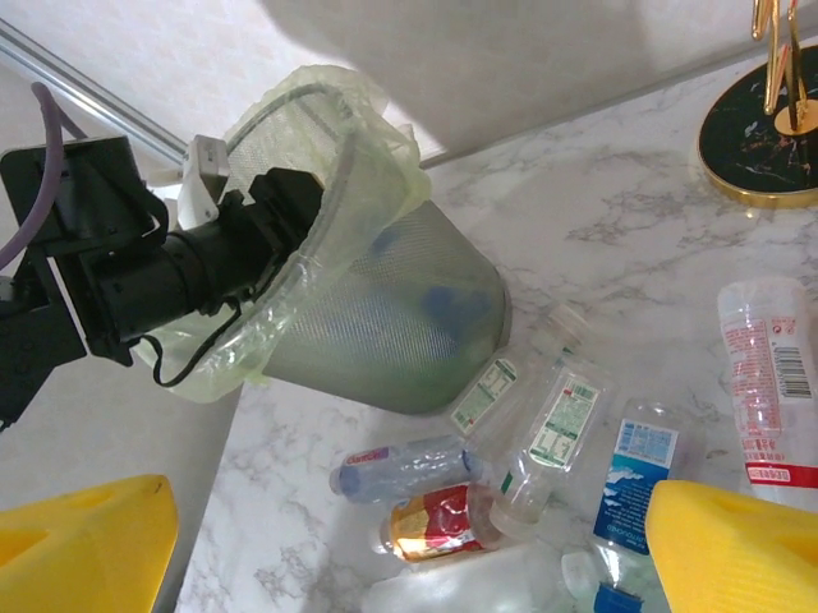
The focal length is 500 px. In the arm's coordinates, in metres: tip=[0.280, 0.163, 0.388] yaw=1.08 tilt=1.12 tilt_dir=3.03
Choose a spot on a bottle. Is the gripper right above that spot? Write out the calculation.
Bottle: at (393, 473)
Going straight down, the gripper lands at: (746, 594)
Offset right in the picture ≈ -0.279 m
Offset up in the picture ≈ 0.116 m
Picture right, in the arm's axes = (cos(yaw), sin(yaw)) = (cos(1.08), sin(1.08)) = (0.471, 0.882)
Picture up, in the arm's axes = (-sin(yaw), cos(yaw)) = (-0.882, 0.471)
Move = offset right × picture right + offset up × picture up = -0.279 × (0.471, 0.882) + 0.116 × (-0.882, 0.471) = (-0.234, -0.191) m
New position = tip + move = (0.280, 0.163) + (-0.234, -0.191) = (0.046, -0.028) m
Length of the move = √((-0.234)² + (-0.191)²) = 0.302 m
Lined up (within 0.02 m)? 0.302 ≥ 0.02, so no
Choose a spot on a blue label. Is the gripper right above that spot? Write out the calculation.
Blue label: at (643, 456)
Going straight down, the gripper lands at: (746, 594)
Offset right in the picture ≈ -0.031 m
Offset up in the picture ≈ 0.087 m
Picture right, in the arm's axes = (cos(yaw), sin(yaw)) = (cos(1.08), sin(1.08)) = (0.471, 0.882)
Picture up, in the arm's axes = (-sin(yaw), cos(yaw)) = (-0.882, 0.471)
Move = offset right × picture right + offset up × picture up = -0.031 × (0.471, 0.882) + 0.087 × (-0.882, 0.471) = (-0.091, 0.014) m
New position = tip + move = (0.280, 0.163) + (-0.091, 0.014) = (0.189, 0.177) m
Length of the move = √((-0.091)² + 0.014²) = 0.092 m
Lined up (within 0.02 m)? 0.092 ≥ 0.02, so no
